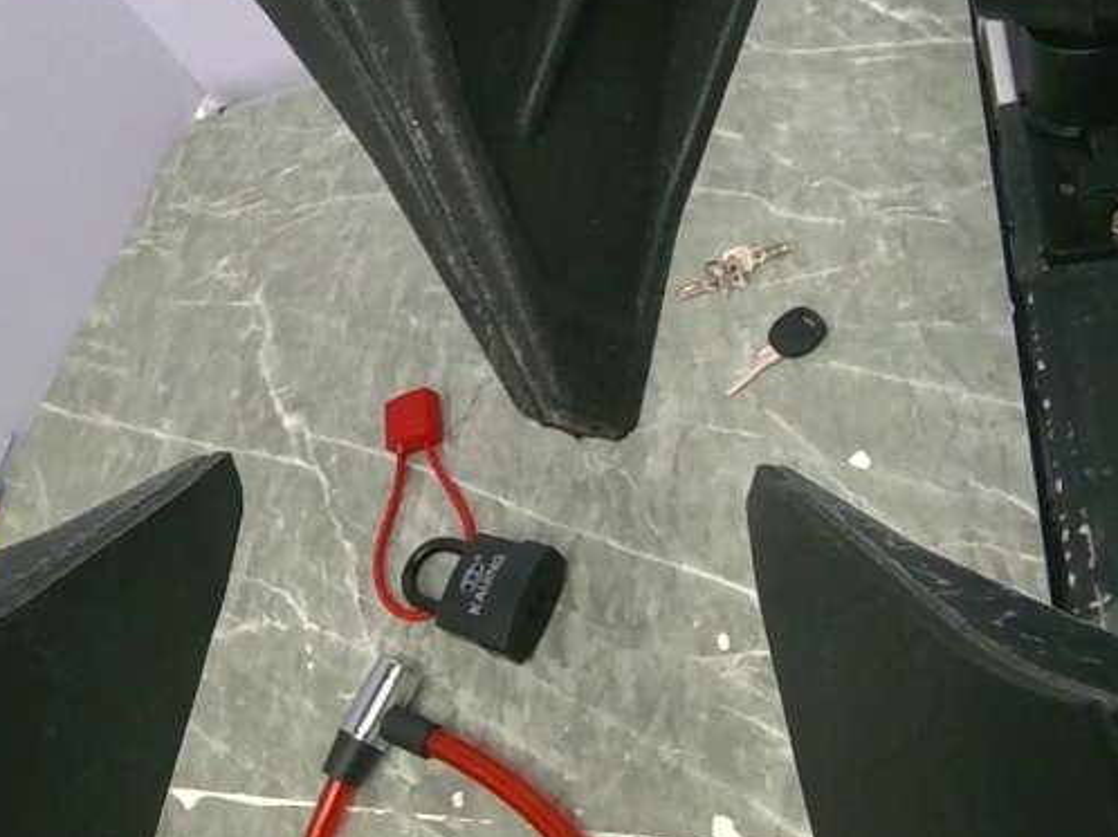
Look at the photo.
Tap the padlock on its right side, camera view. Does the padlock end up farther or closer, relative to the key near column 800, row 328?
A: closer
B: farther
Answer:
B
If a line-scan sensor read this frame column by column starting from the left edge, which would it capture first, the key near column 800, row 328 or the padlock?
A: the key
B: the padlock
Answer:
B
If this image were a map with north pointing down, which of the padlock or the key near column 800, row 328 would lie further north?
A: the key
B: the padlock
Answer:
B
